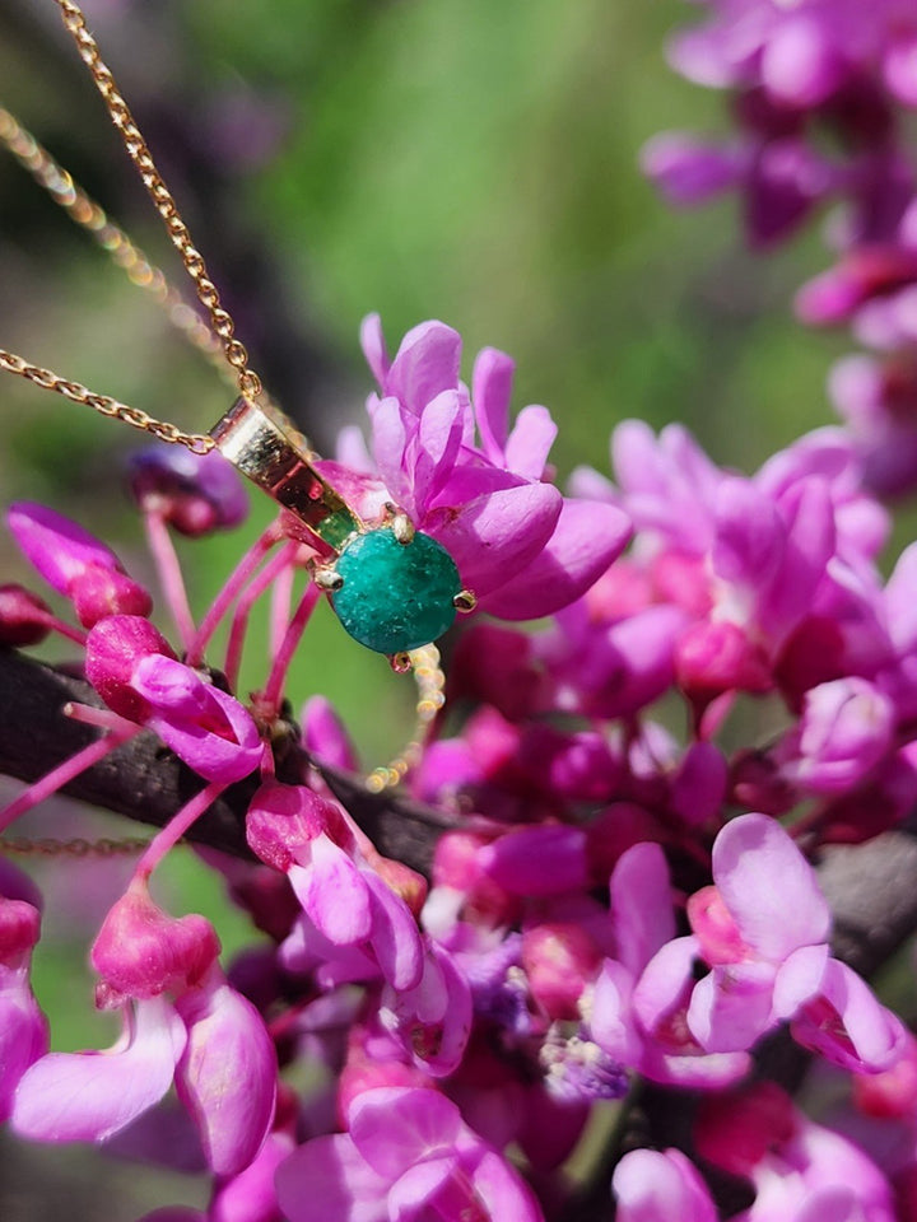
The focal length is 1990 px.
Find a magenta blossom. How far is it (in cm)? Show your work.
Pixel: (479, 475)
Opposite edges: (364, 322), (573, 597)
Span in pixels = √((573 − 364)² + (597 − 322)²) = 345 px
Real span ≈ 1.5 cm
Depth = focal length × real span / span in pixels = 1990 × 1.5 / 345 = 8.7 cm
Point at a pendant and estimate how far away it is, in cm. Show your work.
Pixel: (348, 549)
Opposite edges: (228, 411), (440, 635)
Span in pixels = √((440 − 228)² + (635 − 411)²) = 308 px
Real span ≈ 1.3 cm
Depth = focal length × real span / span in pixels = 1990 × 1.3 / 308 = 8.4 cm
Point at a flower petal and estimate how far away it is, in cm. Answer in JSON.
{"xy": [101, 1082], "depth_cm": 8.1}
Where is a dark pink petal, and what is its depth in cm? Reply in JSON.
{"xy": [227, 1076], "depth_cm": 8.2}
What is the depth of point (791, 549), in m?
0.096
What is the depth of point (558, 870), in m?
0.092
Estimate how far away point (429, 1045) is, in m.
0.087
